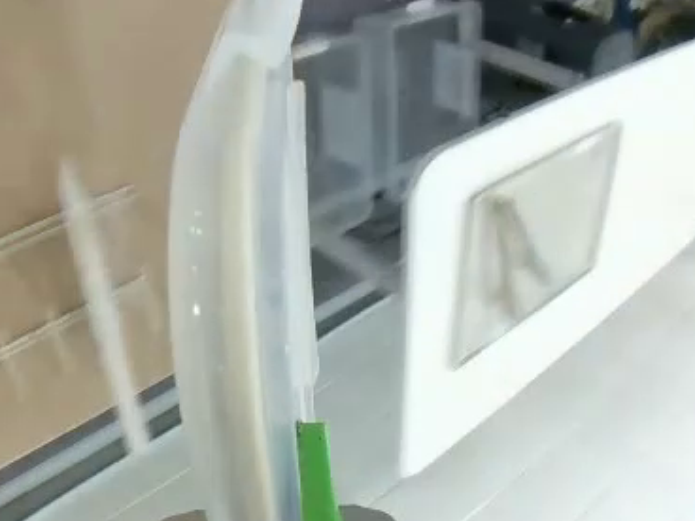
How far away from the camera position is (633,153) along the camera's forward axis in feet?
3.87

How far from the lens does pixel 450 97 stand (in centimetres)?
193.8

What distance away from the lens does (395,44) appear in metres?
1.71

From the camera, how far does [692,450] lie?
1.86 m

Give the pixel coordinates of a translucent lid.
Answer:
(244, 274)

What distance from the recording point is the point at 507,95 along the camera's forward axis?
2036 mm

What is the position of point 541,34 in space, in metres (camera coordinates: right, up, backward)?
(0.582, 0.681, -1.944)

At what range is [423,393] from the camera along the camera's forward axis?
103.8 centimetres

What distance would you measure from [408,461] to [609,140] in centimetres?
63.8

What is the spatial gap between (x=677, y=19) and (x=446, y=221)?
2624 millimetres

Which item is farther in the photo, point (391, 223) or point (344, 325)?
point (344, 325)

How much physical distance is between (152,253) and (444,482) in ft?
4.70

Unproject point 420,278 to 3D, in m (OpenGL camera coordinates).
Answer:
(0.095, -0.023, -0.893)

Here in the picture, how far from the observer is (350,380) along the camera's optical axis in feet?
6.77

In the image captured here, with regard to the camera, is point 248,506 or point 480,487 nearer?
point 248,506

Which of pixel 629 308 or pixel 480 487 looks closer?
pixel 480 487

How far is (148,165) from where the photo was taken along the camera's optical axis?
1.768ft

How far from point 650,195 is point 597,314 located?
0.899 feet
